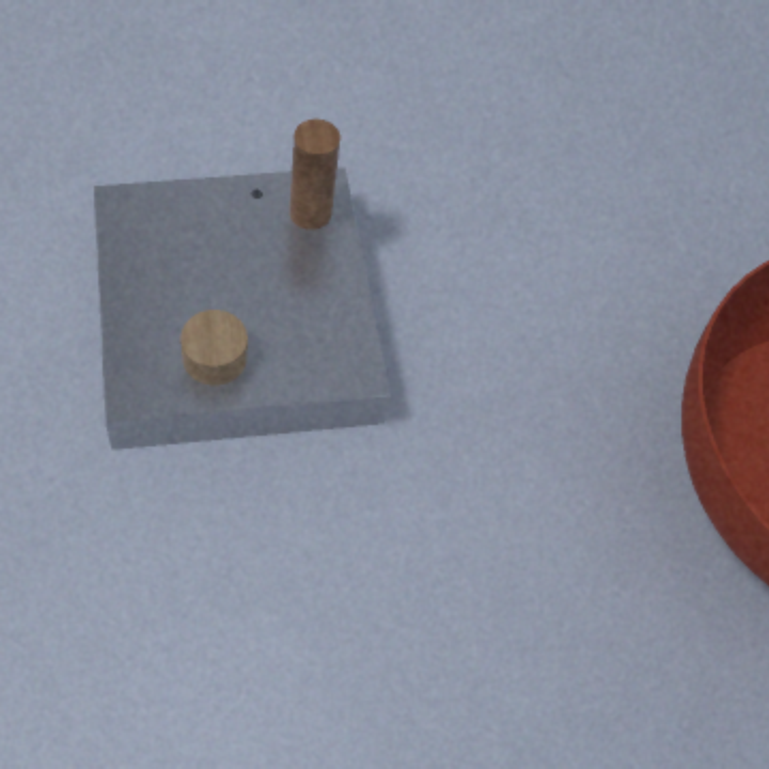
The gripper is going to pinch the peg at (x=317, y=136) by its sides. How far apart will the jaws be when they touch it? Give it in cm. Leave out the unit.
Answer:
1.5
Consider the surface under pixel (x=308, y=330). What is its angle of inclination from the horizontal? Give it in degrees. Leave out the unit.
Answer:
0
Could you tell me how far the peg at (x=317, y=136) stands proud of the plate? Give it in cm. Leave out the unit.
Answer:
3.8
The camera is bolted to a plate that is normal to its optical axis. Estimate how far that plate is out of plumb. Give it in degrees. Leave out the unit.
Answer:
59
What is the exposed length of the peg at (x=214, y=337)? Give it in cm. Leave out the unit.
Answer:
1.2
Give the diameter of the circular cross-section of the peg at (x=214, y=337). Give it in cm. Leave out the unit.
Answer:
2.0
